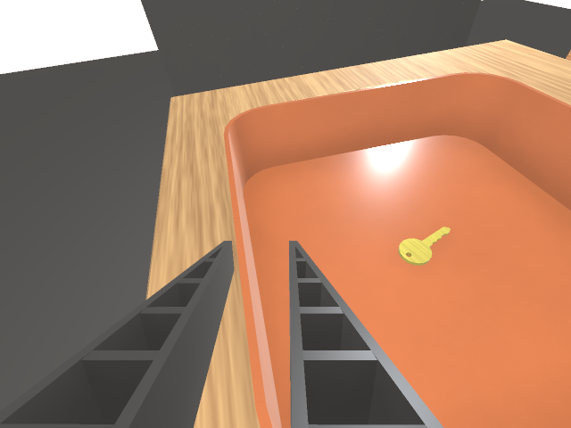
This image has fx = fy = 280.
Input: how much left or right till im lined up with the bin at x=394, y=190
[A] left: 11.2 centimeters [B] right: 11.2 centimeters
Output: [B]
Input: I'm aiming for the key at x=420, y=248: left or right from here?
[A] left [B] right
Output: [B]
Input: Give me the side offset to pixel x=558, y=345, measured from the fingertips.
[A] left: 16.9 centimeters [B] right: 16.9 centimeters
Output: [B]
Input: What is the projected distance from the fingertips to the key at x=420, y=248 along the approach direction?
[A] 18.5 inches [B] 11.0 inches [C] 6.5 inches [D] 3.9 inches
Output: [D]
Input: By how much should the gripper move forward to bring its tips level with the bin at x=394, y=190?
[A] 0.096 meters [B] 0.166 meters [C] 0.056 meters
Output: [B]
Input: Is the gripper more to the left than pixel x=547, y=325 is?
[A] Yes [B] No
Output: [A]
